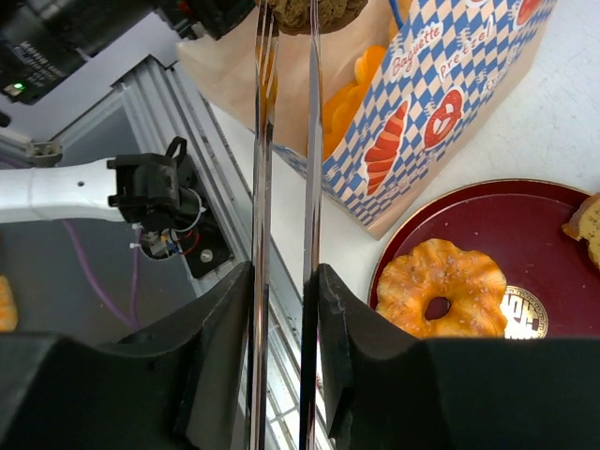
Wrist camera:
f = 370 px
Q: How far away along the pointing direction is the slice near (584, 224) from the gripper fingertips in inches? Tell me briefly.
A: Around 6.0 inches forward.
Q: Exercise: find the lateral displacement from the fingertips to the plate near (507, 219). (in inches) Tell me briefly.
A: Best guess: 9.5 inches to the right.
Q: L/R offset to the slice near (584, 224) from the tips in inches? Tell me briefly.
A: I'd say 11.3 inches to the right.
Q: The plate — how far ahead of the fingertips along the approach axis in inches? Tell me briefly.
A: 7.5 inches in the pointing direction.
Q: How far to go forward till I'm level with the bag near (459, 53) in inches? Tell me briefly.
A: Still 7.3 inches.
